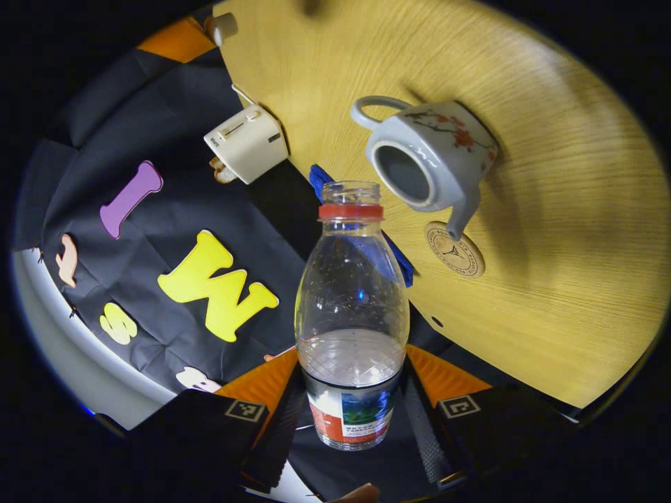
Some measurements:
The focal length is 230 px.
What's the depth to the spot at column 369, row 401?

approximately 0.089 m

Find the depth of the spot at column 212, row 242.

approximately 0.618 m

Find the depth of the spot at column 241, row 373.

approximately 0.739 m

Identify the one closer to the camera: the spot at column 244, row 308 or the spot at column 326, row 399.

the spot at column 326, row 399

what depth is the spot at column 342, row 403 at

approximately 0.089 m

